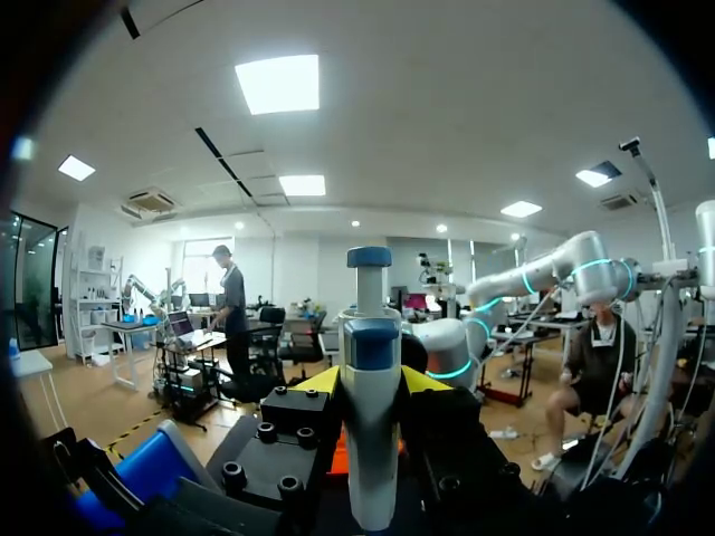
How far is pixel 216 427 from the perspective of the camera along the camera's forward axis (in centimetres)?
144.2

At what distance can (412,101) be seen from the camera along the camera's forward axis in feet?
4.825

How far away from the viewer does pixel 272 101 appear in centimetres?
131.0

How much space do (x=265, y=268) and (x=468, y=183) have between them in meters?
4.348

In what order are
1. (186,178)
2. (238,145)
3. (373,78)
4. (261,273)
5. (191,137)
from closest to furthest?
(373,78) → (191,137) → (238,145) → (186,178) → (261,273)

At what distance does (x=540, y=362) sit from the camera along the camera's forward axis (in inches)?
115.57

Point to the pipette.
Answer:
(371, 470)

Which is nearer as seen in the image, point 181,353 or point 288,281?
point 181,353

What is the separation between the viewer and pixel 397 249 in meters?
5.620

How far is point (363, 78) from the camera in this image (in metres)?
1.238

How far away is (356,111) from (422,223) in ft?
10.558

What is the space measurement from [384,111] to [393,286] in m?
4.222

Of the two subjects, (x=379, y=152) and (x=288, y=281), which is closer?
(x=379, y=152)

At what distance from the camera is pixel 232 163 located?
2.150 meters

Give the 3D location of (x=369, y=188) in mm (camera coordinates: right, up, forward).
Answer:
(3, 1312, 3228)

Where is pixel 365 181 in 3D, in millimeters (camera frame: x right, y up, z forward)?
(-42, 1325, 3009)

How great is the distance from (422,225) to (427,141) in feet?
8.794

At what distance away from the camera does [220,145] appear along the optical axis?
175.9 centimetres
